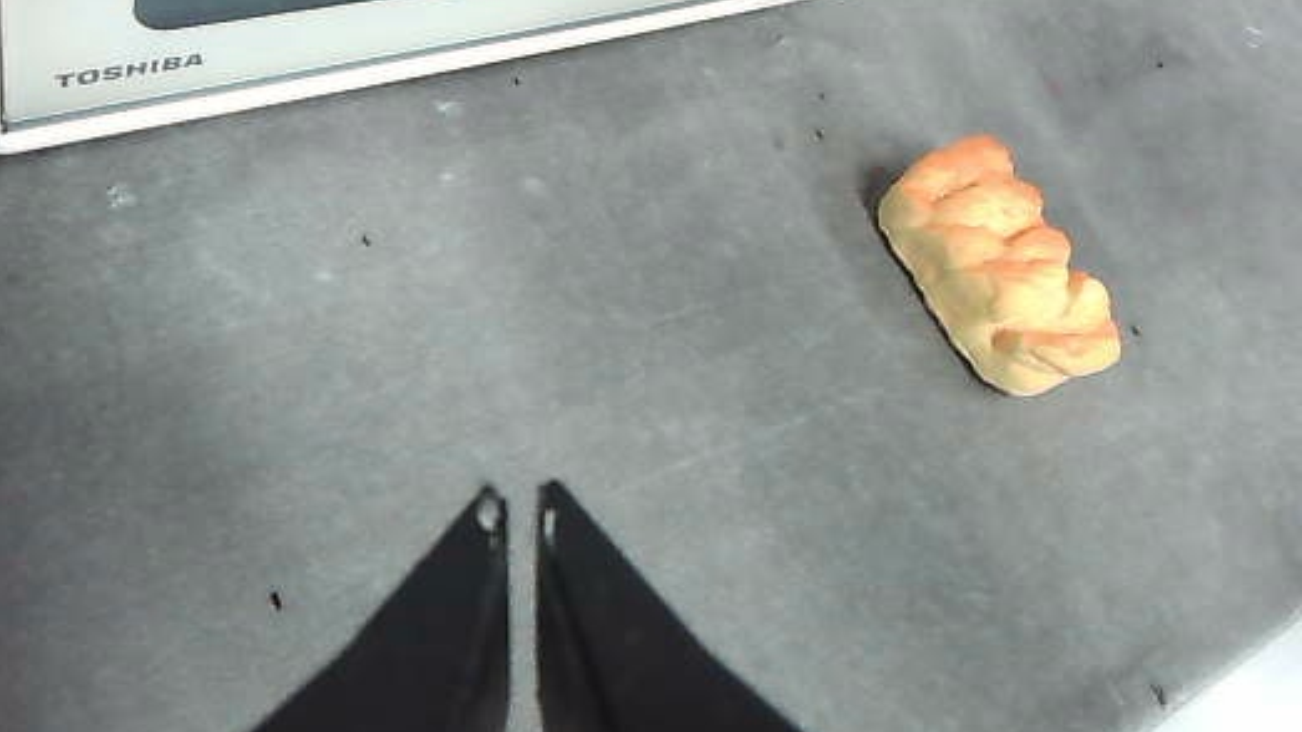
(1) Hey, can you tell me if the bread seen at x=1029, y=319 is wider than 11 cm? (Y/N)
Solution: N.
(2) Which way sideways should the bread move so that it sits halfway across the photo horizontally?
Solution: left
